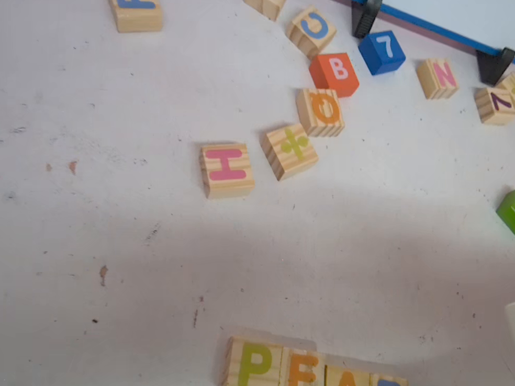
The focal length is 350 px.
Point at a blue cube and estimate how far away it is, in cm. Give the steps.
Pixel: (380, 49)
Edges: (364, 61), (398, 43)
Size in the image = √((398 - 364)² + (61 - 43)²) = 38 px
Physical size ≈ 3.2 cm
Depth = focal length × physical size / size in the image = 350 × 3.2 / 38 = 29.5 cm
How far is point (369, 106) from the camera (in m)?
0.296
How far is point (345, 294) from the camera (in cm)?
24.2
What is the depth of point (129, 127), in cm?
22.3
